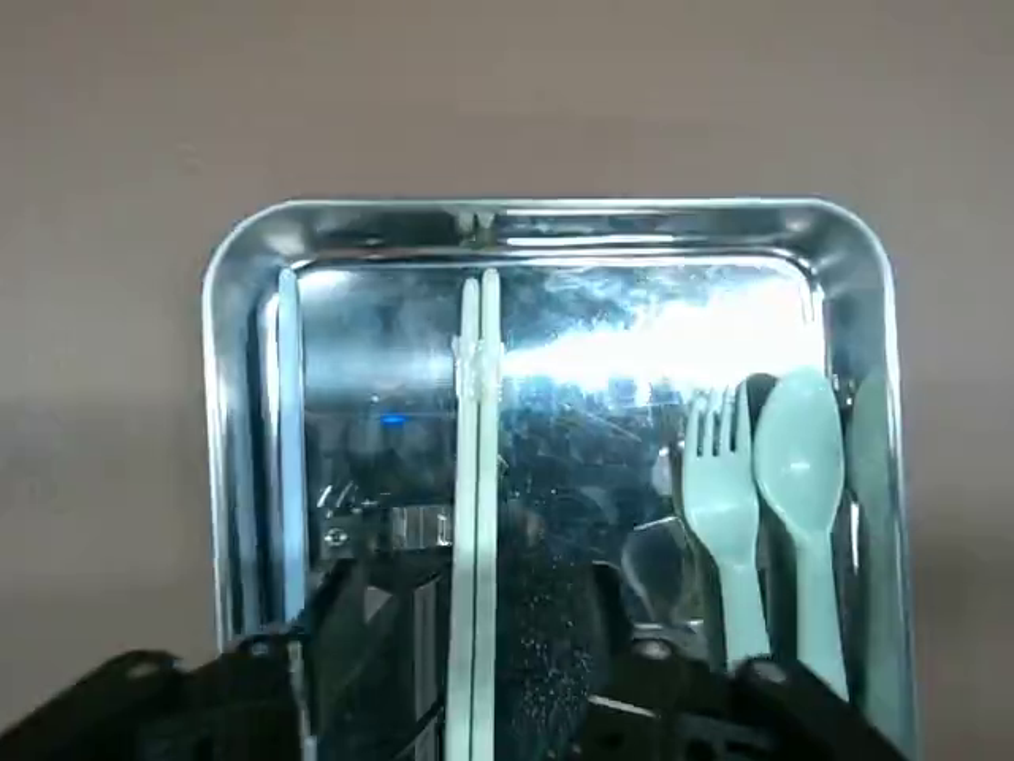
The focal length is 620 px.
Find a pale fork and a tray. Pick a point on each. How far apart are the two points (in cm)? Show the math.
Pale fork: at (720, 495), depth ~ 20.0 cm
Tray: at (642, 305), depth ~ 19.9 cm
Gap across the image ~ 6.7 cm
Depth gap = 20.0 - 19.9 = 0.1 cm
Straight-line distance = sqrt(gap across the image**2 + depth gap**2) = sqrt(6.7**2 + 0.1**2) = 6.7 cm
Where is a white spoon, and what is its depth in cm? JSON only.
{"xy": [797, 443], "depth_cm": 20.1}
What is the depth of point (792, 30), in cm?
21.5
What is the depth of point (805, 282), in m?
0.21
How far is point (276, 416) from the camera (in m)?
0.18
